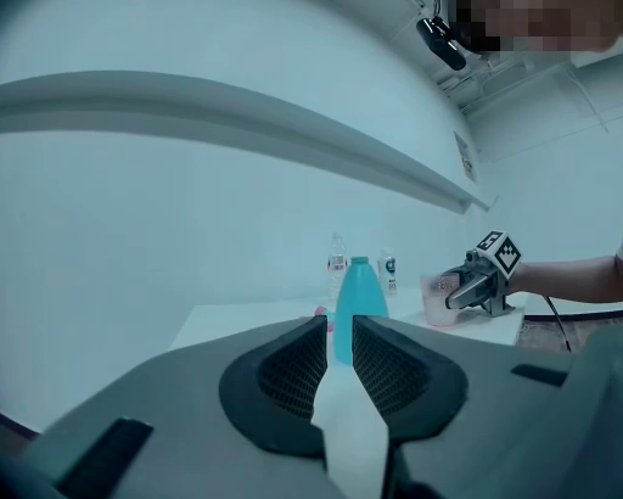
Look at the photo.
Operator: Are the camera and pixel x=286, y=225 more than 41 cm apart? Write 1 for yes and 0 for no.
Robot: 1
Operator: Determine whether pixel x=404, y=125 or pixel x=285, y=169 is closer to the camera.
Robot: Pixel x=285, y=169.
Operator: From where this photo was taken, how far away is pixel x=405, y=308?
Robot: 46.0 cm.
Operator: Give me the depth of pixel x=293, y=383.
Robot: 8.6 cm.
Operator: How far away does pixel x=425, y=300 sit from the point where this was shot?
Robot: 32.4 cm.
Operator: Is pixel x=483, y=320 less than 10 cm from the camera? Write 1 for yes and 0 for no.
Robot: 0
